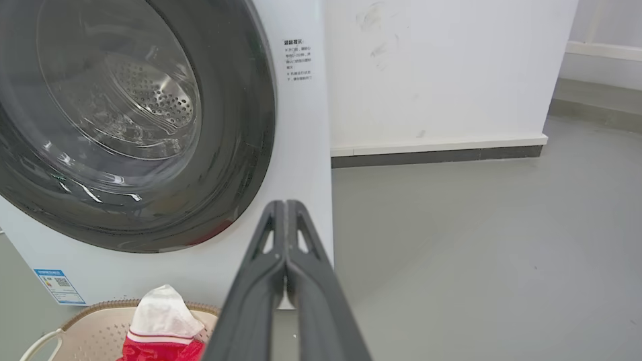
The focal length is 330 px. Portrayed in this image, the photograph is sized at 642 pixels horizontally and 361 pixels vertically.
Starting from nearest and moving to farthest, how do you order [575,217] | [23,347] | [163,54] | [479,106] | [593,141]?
[163,54] < [23,347] < [575,217] < [479,106] < [593,141]

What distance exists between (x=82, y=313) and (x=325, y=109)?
51.6 centimetres

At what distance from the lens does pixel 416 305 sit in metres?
0.696

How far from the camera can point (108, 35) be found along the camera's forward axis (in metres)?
0.406

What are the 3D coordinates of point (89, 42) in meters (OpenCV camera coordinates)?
(-0.310, -0.187, 0.413)

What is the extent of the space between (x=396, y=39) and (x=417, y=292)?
0.673 meters

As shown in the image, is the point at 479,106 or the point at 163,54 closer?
the point at 163,54

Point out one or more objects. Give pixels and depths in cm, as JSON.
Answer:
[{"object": "door", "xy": [242, 108], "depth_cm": 37.8}]

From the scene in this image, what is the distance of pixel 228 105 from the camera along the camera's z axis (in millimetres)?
382

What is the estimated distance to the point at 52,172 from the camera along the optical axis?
468 millimetres

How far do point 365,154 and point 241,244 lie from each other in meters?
0.676

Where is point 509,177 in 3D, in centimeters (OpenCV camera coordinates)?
(56.0, -0.9, 106.6)

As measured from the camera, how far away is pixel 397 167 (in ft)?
3.795

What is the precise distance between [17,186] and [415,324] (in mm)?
732

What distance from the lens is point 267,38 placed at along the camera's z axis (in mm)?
380

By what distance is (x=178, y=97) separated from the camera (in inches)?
18.13

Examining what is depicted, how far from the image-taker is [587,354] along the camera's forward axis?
59.9 cm

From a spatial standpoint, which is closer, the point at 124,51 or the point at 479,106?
the point at 124,51
